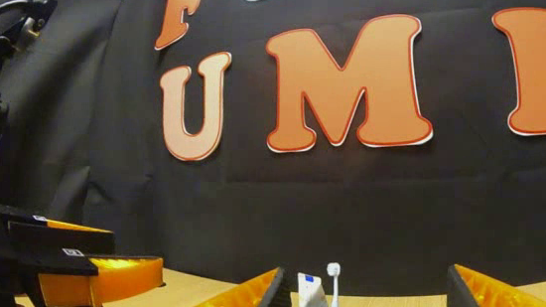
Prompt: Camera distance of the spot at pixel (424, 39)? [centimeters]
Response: It's roughly 54.4 centimeters from the lens.

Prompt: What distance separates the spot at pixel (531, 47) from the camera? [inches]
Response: Close to 16.6 inches.

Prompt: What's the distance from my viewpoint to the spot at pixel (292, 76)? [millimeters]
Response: Around 701 millimeters.

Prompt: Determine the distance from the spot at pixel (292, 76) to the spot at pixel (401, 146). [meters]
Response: I'd say 0.303 meters.

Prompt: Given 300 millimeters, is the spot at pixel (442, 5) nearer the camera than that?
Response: No

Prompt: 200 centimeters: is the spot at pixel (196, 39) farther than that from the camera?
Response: No

